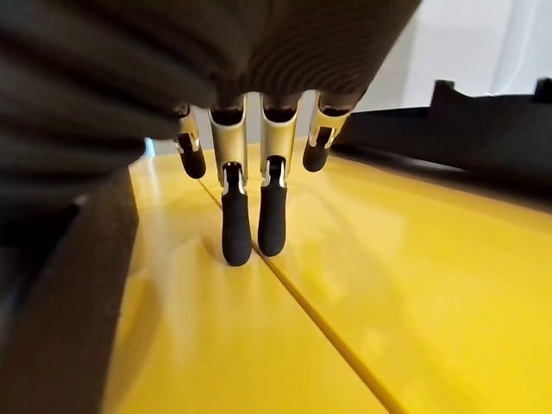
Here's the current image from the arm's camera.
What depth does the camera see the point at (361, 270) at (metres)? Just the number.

0.122

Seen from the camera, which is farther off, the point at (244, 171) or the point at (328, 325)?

point at (244, 171)

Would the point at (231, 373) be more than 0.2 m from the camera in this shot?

No

